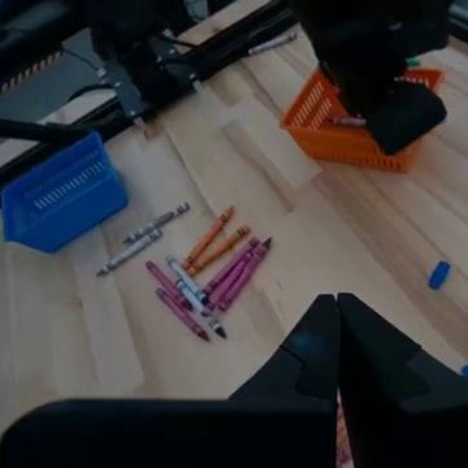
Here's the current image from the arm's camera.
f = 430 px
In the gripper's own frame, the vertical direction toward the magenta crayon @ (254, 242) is down.
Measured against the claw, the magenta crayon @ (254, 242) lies left.
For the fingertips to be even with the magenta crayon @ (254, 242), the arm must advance 326 mm.
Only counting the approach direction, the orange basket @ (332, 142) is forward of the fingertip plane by 368 mm.
